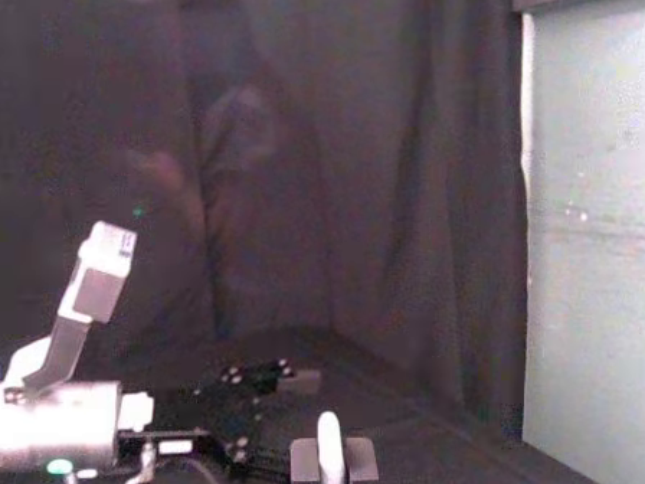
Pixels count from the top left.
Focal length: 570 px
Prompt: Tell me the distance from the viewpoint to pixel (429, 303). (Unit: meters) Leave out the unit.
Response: 0.916

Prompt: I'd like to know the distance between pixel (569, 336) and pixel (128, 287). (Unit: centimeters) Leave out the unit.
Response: 64.9

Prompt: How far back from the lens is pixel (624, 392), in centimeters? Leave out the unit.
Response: 79.3

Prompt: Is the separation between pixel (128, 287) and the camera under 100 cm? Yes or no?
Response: yes

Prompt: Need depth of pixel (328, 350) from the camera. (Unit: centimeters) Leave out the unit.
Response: 82.0

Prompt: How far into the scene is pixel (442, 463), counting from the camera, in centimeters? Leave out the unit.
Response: 53.7

